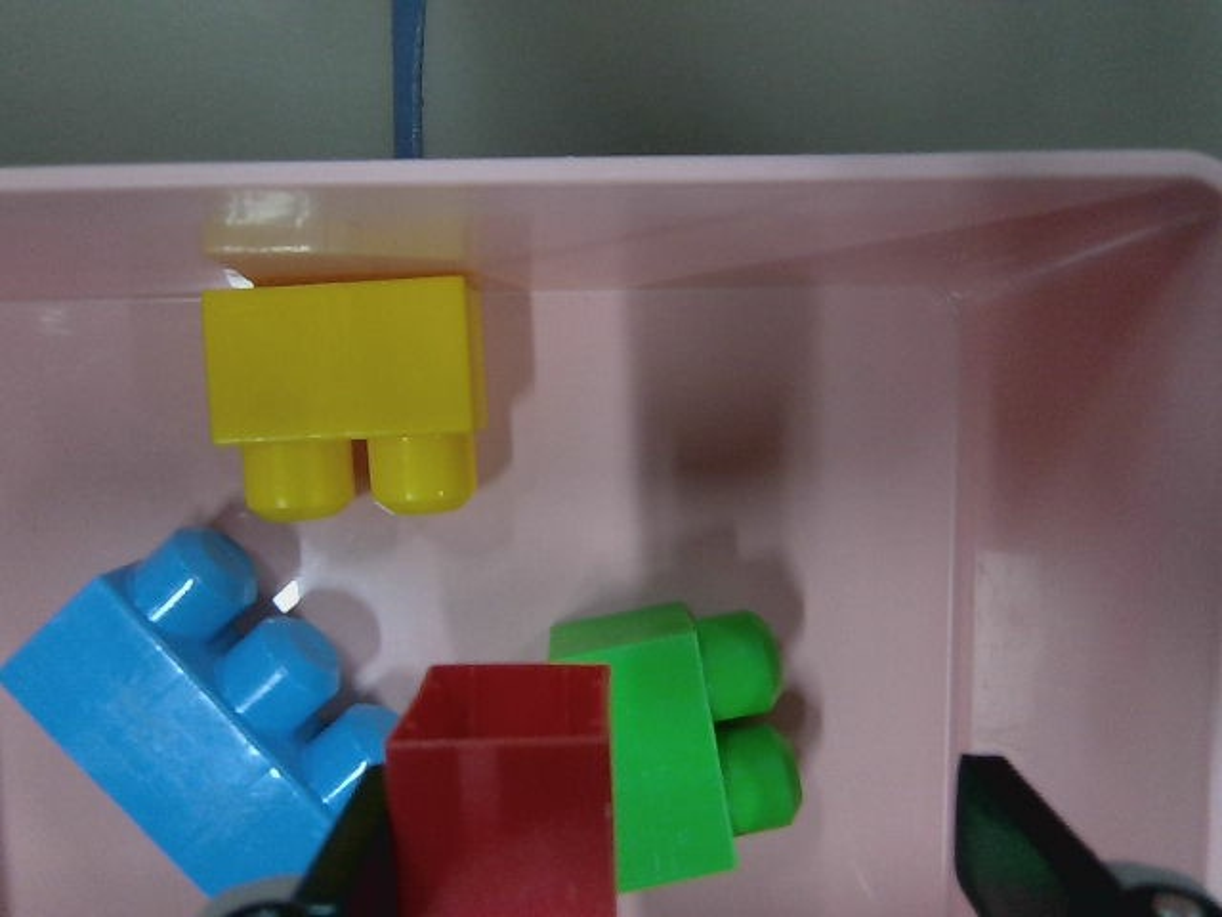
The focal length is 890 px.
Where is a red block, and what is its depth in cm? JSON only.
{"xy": [499, 755], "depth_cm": 12.9}
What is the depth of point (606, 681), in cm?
15.1
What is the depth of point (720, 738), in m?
0.232
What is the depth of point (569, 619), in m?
0.253
